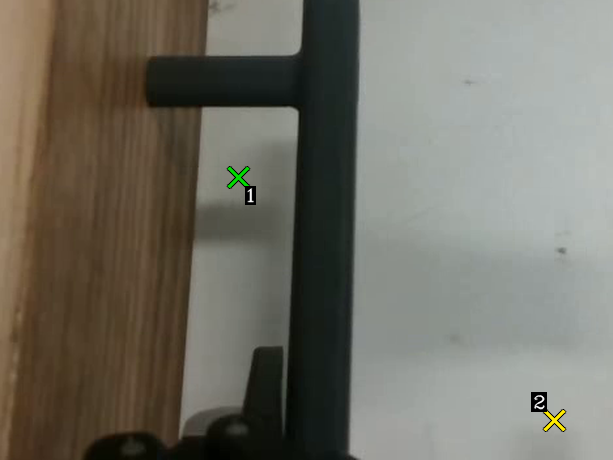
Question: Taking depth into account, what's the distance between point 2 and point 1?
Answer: Around 127 millimetres.

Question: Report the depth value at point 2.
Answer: Around 237 millimetres.

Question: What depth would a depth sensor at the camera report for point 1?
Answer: Around 269 millimetres.

